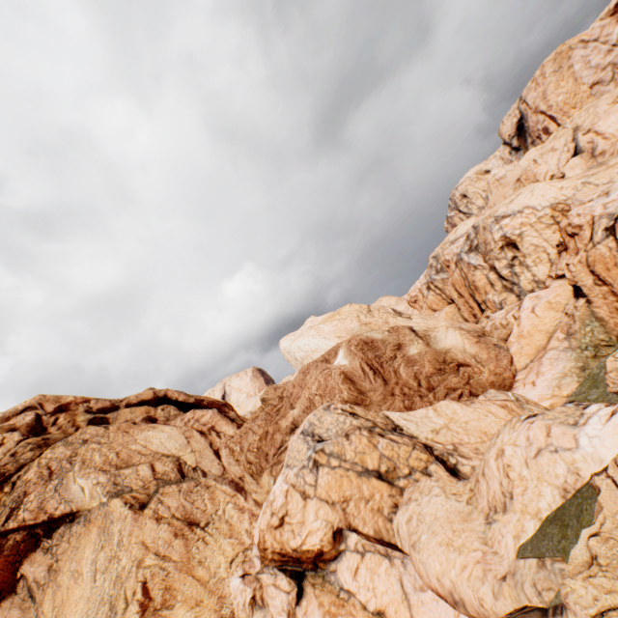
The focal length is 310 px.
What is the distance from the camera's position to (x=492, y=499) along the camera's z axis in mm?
11359

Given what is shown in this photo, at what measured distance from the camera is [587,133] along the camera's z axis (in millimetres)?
43500

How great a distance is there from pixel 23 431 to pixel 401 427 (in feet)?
95.9

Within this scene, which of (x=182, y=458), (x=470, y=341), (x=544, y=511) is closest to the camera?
(x=544, y=511)

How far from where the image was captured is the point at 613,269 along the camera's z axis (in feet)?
65.2

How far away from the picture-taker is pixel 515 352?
28031 mm

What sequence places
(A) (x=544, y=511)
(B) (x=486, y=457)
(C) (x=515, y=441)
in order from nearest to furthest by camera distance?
(A) (x=544, y=511), (C) (x=515, y=441), (B) (x=486, y=457)

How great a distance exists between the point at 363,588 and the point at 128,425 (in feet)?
69.4

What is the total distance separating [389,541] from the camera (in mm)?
15094

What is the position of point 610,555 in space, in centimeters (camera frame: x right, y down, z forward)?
(596, 487, 610)

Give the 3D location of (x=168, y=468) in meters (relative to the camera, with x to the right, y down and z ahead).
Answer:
(-10.12, 11.52, 22.27)

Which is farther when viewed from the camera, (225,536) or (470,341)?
(470,341)

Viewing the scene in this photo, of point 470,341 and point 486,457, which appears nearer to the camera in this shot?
point 486,457

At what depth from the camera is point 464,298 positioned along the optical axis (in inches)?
1928

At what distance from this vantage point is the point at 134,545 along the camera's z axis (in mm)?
16594

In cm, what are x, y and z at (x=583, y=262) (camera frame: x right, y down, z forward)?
(1966, -335, 2211)

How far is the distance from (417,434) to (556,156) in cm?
5058

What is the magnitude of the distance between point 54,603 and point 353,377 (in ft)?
67.1

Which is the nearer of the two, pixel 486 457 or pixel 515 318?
pixel 486 457

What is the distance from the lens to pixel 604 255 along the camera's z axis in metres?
20.3

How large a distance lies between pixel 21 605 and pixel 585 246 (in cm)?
4027

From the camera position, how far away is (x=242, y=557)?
17516 mm

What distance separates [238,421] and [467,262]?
37550 mm
